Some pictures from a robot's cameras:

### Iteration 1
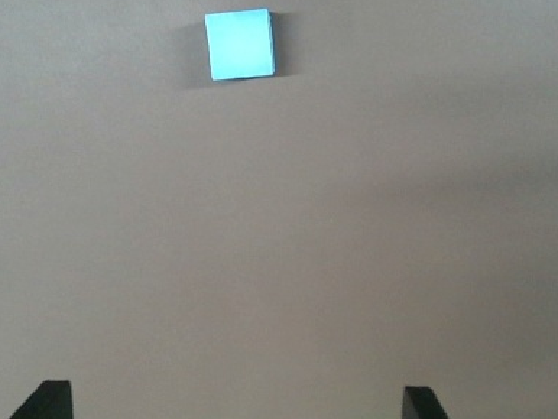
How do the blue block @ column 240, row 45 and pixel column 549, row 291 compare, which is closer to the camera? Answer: the blue block @ column 240, row 45
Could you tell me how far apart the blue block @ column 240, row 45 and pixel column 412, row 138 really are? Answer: 21.0 centimetres
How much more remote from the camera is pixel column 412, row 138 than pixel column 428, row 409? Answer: 46.8 centimetres

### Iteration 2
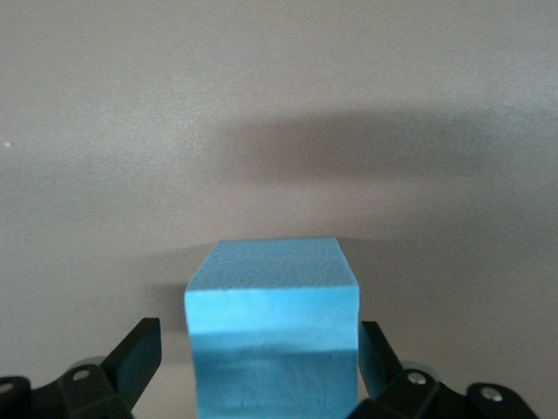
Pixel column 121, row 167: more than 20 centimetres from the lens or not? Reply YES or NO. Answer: NO
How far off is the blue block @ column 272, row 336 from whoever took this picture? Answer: 11.1 centimetres
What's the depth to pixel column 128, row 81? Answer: 15.2 centimetres
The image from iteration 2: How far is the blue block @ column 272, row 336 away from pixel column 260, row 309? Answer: 1.0 centimetres

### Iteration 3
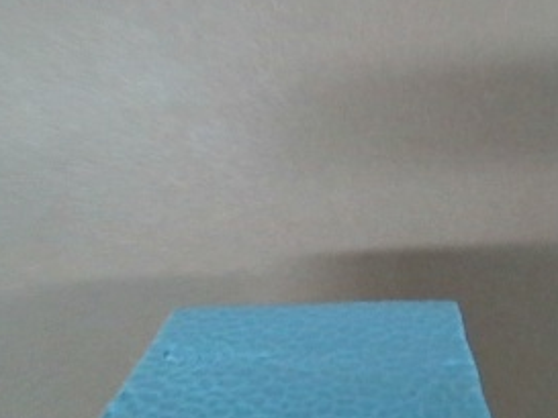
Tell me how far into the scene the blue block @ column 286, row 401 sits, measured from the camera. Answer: 13.3 centimetres
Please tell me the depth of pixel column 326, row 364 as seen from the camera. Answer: 14.5 centimetres
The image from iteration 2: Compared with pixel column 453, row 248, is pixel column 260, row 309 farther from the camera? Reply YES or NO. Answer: NO
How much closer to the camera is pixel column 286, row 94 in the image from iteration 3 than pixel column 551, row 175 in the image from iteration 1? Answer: 38.2 centimetres
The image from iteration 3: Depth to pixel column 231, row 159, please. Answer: 23.3 centimetres
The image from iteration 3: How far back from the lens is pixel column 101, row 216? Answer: 24.0 centimetres
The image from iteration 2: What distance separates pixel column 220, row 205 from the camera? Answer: 16.2 centimetres
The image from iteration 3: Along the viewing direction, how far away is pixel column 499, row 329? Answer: 22.9 centimetres
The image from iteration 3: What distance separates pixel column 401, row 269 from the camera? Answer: 23.1 centimetres
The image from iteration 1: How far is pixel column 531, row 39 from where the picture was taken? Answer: 57.4 centimetres
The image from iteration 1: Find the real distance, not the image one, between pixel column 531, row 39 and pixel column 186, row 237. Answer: 42.5 centimetres
